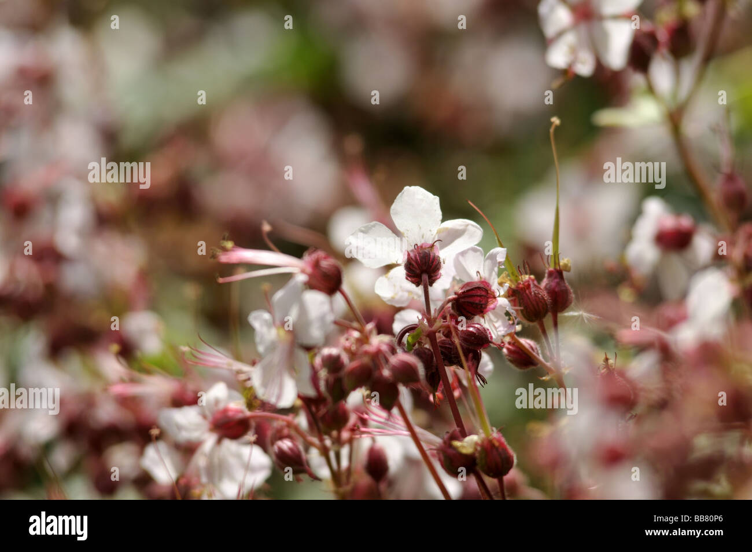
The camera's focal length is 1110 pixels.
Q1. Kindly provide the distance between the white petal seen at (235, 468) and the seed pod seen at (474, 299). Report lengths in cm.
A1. It's about 7.3 centimetres.

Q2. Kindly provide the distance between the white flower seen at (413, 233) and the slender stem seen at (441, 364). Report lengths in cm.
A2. It's about 3.1 centimetres.

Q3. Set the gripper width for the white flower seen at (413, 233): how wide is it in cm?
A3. Around 2.4 centimetres across.

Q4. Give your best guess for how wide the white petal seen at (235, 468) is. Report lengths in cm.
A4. Something like 1.3 centimetres.

